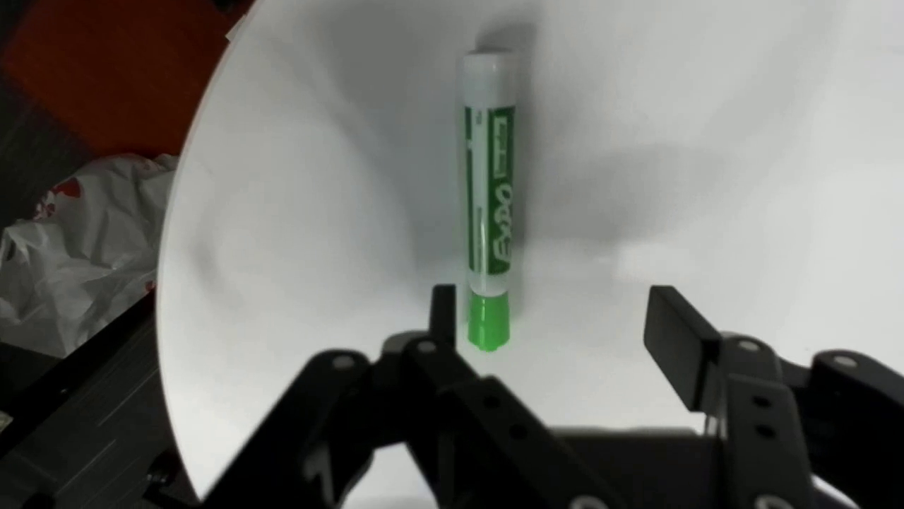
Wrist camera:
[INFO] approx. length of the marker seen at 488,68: 12.2 cm
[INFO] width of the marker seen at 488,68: 1.7 cm
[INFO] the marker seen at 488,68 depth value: 18.0 cm
